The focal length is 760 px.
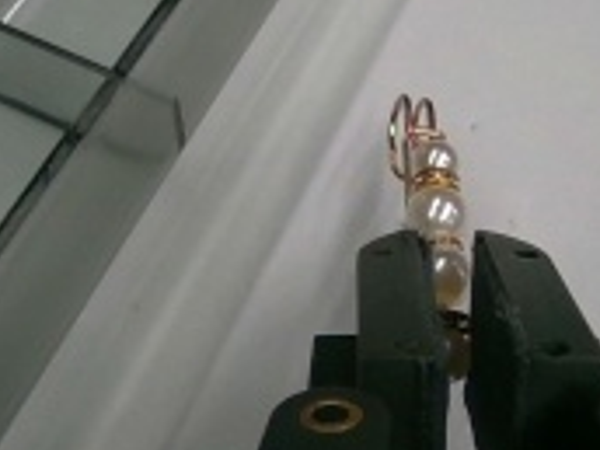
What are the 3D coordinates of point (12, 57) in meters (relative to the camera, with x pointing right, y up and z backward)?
(-0.048, 0.028, -0.133)

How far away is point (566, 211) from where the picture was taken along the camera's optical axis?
0.141 meters

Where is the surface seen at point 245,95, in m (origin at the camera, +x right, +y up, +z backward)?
(-0.010, 0.025, -0.149)

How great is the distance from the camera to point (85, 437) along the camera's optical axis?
0.395ft

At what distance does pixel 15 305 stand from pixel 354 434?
0.174 ft

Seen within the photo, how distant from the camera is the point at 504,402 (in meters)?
0.076

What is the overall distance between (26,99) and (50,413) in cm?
5.6

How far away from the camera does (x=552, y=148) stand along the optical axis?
0.146m

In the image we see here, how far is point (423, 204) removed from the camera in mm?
99

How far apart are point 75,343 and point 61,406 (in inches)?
0.41

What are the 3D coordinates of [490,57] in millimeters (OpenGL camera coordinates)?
(40, 35, -155)

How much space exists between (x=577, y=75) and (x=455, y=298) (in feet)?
0.261

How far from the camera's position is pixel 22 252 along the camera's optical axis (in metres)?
0.094

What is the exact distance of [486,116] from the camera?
0.489ft

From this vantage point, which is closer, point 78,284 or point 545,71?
point 78,284

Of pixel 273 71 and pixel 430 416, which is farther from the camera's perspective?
pixel 273 71

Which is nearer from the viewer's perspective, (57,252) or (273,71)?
(57,252)

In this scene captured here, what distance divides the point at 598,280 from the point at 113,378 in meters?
0.087

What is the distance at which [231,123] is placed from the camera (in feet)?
0.479

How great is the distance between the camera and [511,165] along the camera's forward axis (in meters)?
0.144

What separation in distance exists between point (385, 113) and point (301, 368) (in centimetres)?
5.4

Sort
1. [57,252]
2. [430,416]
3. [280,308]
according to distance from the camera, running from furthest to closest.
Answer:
[280,308] → [57,252] → [430,416]

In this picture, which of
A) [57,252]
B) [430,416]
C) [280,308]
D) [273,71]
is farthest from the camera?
[273,71]
